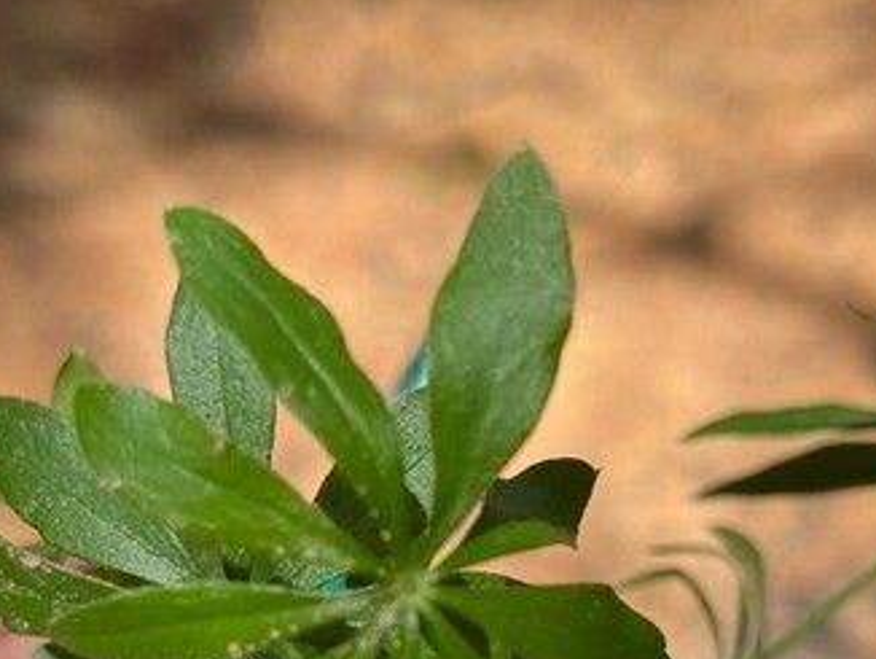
how big is the green leaf @ (498, 334) lengthwise
(in centimetres) Roughly is fine. Leave out the unit. 4
Please report the distance between the lens and the green leaf @ (498, 334). (in centimetres) Roughly is fine. Leave out the unit. 30
